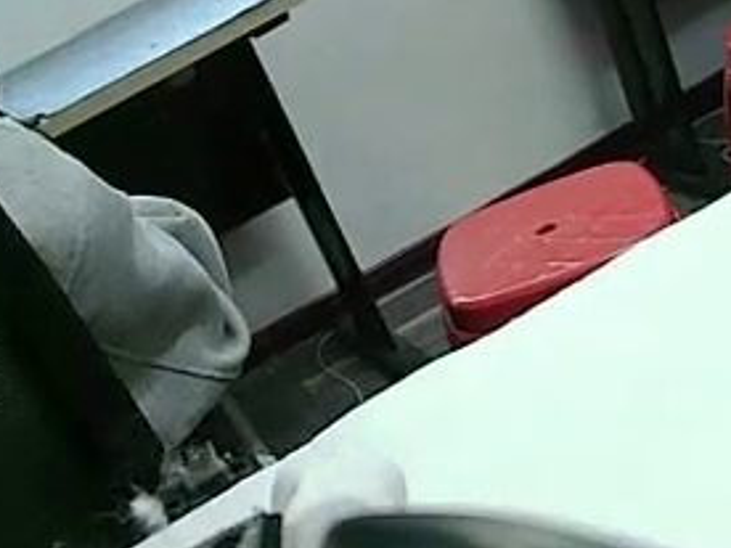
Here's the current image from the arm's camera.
Query: what is distance of the edge stand red stools at (560,244) to the camera
I need it in cm. Tell me briefly.
Result: 111.5 cm.
Query: what is distance of the spot at pixel (43,430) to the camera
I need it in cm. Tell me briefly.
Result: 62.1 cm.
Query: what is distance of the spot at pixel (25,287) to the camera
I need it in cm. Tell me briefly.
Result: 59.4 cm.
Query: what is distance of the spot at pixel (454,303) to the camera
I need it in cm. Tell me briefly.
Result: 111.0 cm.
